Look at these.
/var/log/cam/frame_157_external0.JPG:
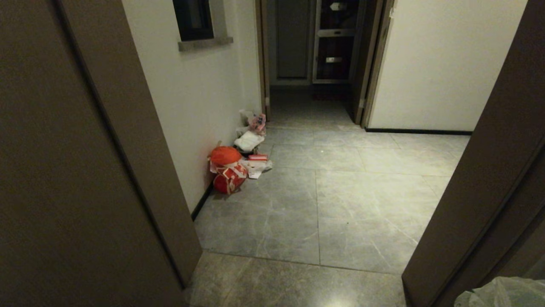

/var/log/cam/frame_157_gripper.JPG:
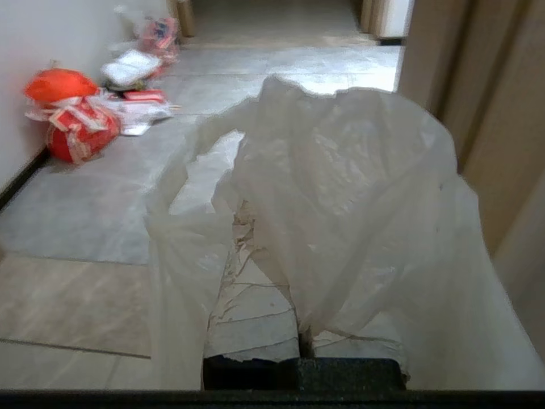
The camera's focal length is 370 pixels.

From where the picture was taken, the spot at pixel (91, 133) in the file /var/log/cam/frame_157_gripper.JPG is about 130.1 cm away.
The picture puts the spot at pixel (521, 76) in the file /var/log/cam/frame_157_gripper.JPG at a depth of 30.7 cm.
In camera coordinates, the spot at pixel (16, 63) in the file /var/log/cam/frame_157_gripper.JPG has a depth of 119.9 cm.
